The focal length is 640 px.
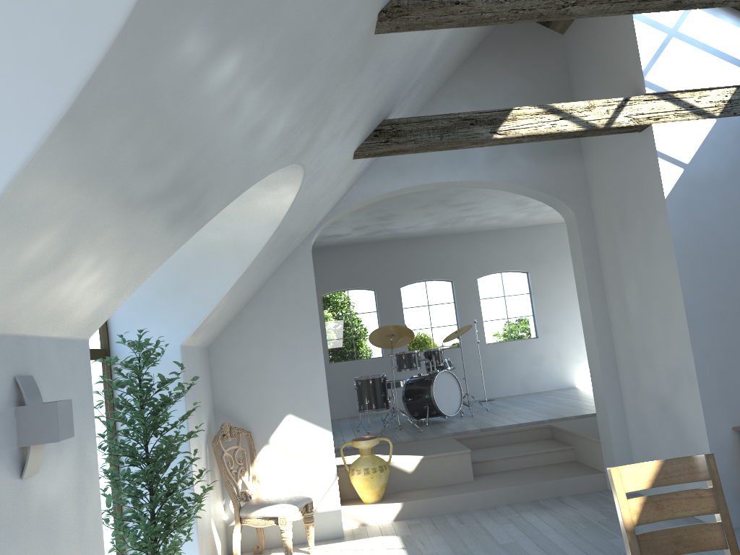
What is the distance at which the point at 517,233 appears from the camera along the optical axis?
11.5 meters

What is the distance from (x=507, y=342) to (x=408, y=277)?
6.84ft

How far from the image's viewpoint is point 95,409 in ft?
13.9

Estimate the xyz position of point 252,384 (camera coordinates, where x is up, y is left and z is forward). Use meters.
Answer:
(-0.96, 1.06, 5.79)

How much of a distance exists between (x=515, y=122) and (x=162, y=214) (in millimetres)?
3308

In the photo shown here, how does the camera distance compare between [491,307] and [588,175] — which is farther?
[491,307]

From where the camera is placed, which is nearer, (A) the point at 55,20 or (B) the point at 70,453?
(A) the point at 55,20

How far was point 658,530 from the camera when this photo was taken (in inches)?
105

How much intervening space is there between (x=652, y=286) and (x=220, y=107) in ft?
14.0

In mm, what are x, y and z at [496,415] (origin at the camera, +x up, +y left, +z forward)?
(-1883, -1735, 8767)

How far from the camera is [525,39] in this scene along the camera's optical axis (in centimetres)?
639

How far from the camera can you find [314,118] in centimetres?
324

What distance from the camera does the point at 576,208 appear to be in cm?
622

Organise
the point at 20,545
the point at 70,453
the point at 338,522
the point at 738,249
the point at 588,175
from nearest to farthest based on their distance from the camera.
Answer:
1. the point at 20,545
2. the point at 70,453
3. the point at 738,249
4. the point at 338,522
5. the point at 588,175

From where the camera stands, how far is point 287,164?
11.3 feet

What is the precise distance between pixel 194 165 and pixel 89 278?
1.80 feet

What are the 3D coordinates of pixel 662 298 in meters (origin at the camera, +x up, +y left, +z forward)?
(-0.17, -2.35, 5.15)

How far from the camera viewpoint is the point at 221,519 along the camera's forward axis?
17.9 ft

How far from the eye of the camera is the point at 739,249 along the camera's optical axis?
16.2ft

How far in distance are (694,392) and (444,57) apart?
10.6 feet

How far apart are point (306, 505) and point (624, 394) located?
3085mm

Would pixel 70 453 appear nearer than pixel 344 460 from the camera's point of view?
Yes

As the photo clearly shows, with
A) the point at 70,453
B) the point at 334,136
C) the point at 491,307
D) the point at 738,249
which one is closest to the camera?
the point at 70,453
